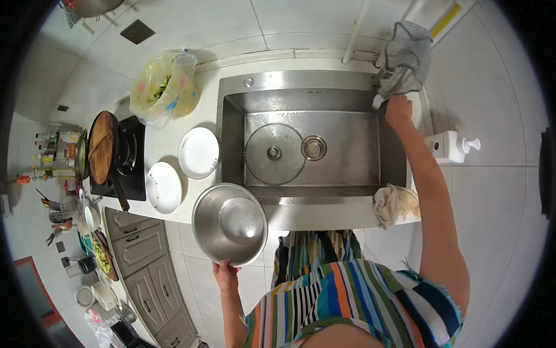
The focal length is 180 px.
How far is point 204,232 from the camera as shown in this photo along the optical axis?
0.531m

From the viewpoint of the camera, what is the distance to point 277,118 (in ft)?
2.570

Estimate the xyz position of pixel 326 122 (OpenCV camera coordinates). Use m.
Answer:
(0.232, -0.242, 0.820)

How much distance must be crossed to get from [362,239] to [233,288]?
4.049 ft

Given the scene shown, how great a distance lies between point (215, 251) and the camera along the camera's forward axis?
49.5 centimetres

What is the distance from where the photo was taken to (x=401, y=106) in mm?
388

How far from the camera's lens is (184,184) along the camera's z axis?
626 millimetres

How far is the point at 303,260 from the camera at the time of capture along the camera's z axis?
51.5 cm

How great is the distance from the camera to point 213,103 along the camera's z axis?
1.961ft

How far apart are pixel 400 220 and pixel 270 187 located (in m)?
0.551

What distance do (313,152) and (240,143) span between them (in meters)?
0.332

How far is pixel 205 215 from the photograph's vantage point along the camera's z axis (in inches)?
22.00

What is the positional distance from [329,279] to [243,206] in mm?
370

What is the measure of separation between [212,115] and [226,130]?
193 millimetres

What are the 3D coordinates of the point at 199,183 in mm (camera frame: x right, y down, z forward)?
(-282, 35, 614)

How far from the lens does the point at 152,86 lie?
1.599 ft

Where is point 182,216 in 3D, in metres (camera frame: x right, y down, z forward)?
(-0.378, 0.167, 0.636)

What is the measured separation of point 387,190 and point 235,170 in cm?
60.2
